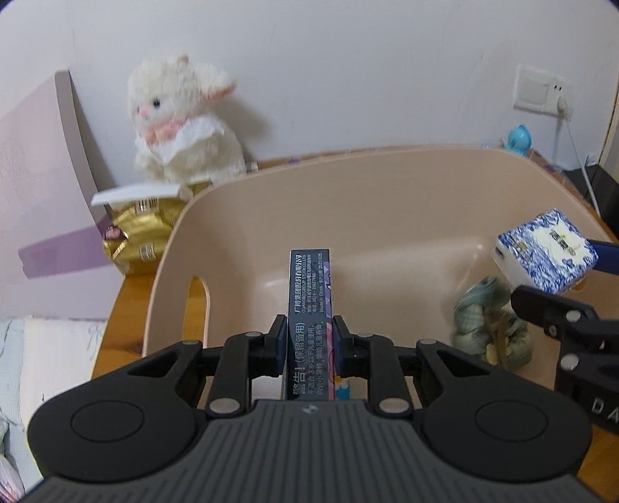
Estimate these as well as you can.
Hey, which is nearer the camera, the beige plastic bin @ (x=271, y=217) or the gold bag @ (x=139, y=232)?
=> The beige plastic bin
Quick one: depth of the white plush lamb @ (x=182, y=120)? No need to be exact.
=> ~309 millimetres
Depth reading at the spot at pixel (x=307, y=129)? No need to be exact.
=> ~444 millimetres
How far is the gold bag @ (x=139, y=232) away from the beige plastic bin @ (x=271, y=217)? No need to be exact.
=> ~173 millimetres
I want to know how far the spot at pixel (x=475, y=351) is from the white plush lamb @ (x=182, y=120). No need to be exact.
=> ~394 millimetres
